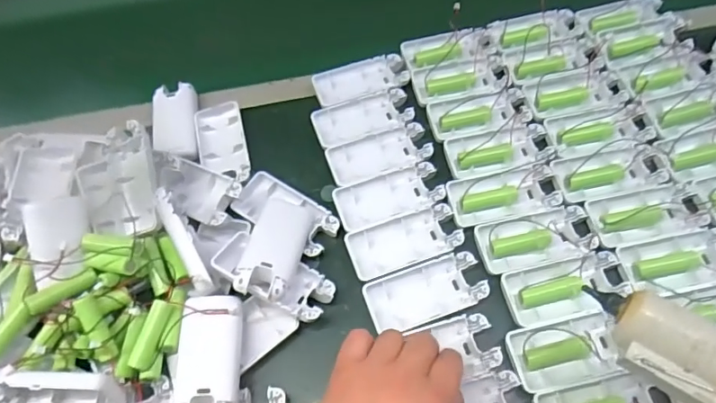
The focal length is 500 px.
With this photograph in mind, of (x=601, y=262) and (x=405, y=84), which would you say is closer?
(x=601, y=262)

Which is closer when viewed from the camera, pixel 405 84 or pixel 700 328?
pixel 700 328

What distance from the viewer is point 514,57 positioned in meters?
0.520

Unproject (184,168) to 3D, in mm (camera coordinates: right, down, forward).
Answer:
(-160, -30, 464)

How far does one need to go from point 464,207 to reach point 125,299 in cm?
28.7

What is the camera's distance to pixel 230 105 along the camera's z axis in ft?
1.625

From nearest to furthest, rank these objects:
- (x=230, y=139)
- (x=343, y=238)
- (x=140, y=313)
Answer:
(x=140, y=313)
(x=343, y=238)
(x=230, y=139)

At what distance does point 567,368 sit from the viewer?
0.380 meters

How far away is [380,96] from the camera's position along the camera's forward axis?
1.650 ft

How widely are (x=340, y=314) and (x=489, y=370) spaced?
0.124m

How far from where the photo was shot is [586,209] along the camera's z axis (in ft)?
1.414

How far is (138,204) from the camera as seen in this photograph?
431 millimetres

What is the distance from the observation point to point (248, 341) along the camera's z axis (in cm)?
40.0

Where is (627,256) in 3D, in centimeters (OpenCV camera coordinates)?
(22.1, 4.5, 41.2)

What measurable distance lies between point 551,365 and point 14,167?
46.9 centimetres

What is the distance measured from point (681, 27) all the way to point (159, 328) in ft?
1.888

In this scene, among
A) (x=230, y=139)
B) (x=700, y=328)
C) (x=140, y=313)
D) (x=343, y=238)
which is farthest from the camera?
(x=230, y=139)

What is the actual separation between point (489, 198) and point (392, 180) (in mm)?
88

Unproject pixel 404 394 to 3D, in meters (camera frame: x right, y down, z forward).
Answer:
(0.028, 0.116, 0.303)

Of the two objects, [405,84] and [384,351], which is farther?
[405,84]

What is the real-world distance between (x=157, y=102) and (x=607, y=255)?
440 millimetres

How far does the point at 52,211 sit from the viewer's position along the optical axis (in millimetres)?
397

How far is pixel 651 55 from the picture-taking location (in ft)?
1.721
